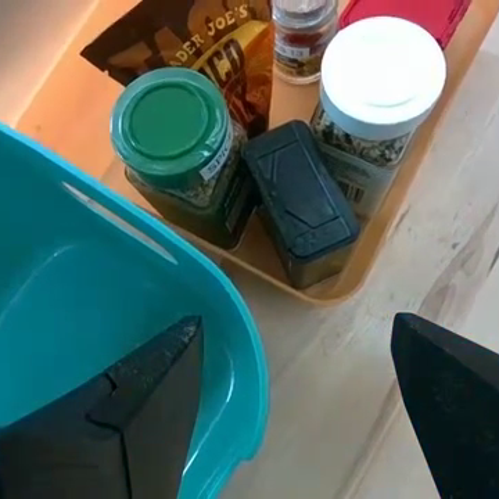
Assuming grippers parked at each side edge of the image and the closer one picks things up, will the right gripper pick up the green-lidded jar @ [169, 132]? no
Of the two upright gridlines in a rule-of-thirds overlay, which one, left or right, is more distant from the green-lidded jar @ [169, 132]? right
